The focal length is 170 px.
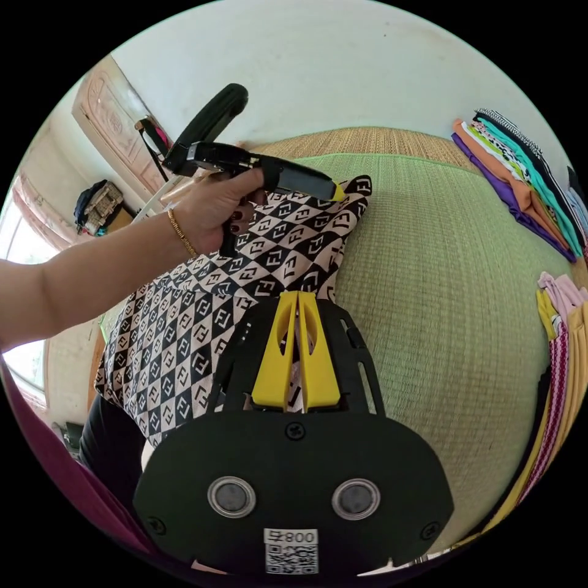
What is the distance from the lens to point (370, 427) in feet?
0.149

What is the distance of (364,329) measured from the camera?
0.216m

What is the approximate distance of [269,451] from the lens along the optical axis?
0.131ft

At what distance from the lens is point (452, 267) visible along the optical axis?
204 mm

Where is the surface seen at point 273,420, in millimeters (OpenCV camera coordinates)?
(-8, 38, 48)

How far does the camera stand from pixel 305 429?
1.81 inches

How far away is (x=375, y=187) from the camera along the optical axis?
32.0cm

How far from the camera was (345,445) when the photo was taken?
0.041 metres

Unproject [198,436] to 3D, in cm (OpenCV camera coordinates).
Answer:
(-3.2, 4.3, 4.0)

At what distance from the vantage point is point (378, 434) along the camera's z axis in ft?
0.142

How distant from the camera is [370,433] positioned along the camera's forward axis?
4.4 centimetres
